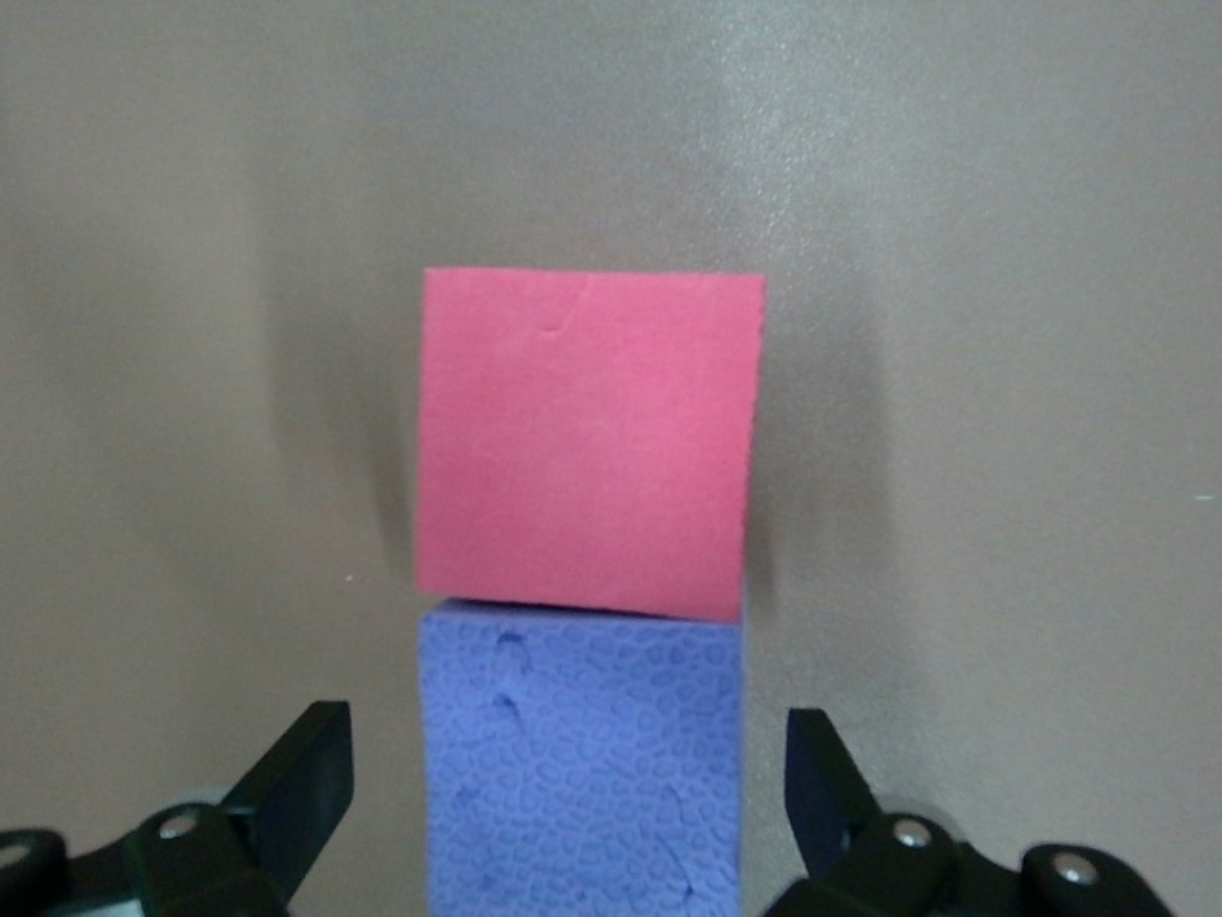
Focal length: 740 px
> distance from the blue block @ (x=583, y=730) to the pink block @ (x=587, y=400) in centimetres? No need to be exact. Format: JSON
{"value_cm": 6}
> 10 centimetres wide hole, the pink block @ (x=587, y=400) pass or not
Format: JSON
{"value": true}
